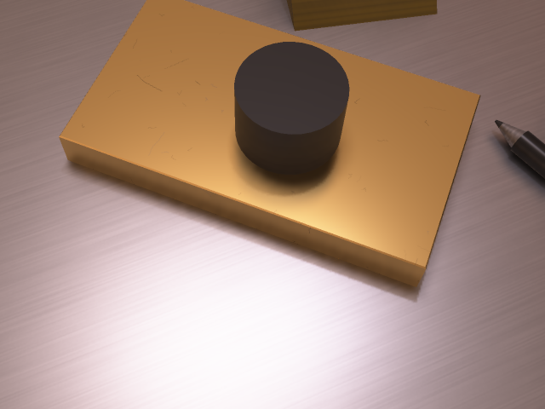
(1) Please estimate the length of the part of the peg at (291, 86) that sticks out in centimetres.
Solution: approx. 3 cm
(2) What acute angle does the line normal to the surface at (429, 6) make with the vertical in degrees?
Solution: approx. 45°
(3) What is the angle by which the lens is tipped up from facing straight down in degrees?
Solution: approx. 29°
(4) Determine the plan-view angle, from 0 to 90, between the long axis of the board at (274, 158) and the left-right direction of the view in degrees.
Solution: approx. 21°
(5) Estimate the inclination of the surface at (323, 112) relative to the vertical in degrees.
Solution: approx. 90°
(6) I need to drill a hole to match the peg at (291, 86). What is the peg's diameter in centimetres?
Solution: approx. 4 cm
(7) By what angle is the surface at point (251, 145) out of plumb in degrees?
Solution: approx. 0°
